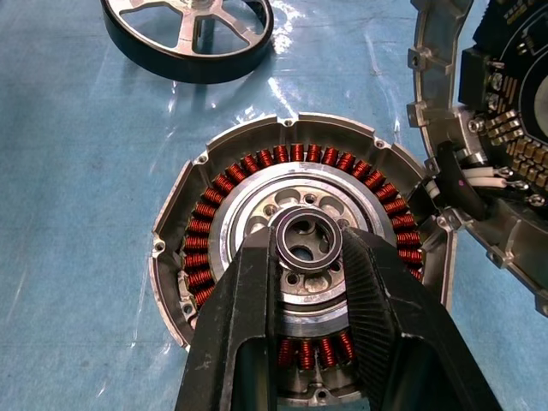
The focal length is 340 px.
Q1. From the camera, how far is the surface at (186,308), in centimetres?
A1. 10.4 centimeters

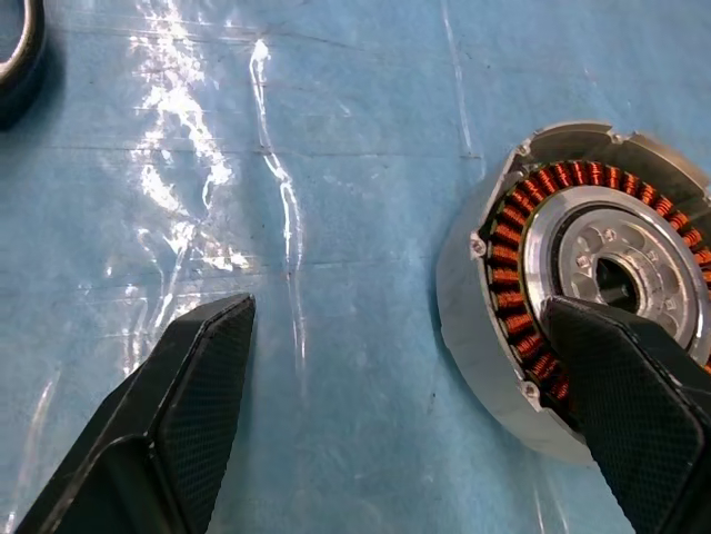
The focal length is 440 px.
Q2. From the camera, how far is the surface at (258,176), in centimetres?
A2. 12.5 centimeters

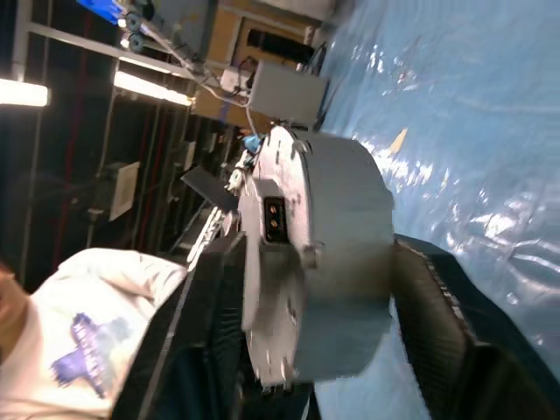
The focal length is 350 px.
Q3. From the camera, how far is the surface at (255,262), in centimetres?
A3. 10.6 centimeters

